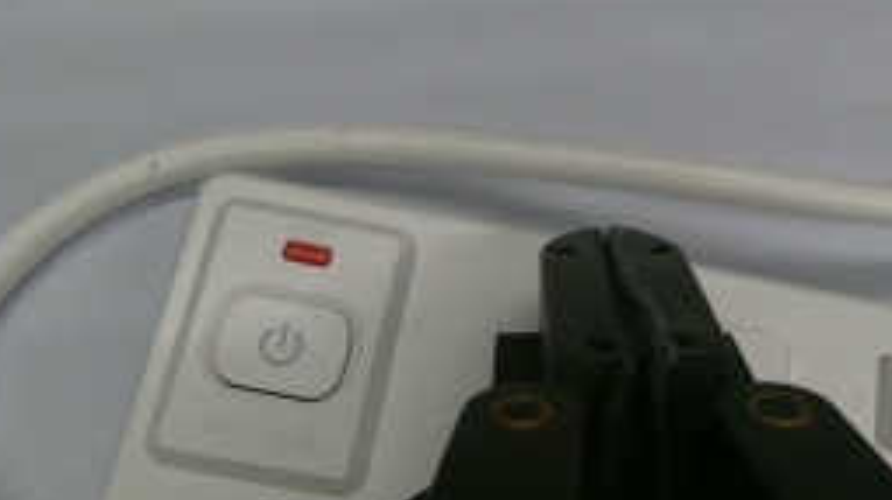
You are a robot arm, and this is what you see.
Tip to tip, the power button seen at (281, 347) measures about 0.7 in.
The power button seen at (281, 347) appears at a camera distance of 4.1 in.
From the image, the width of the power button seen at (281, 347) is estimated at 0.5 in.
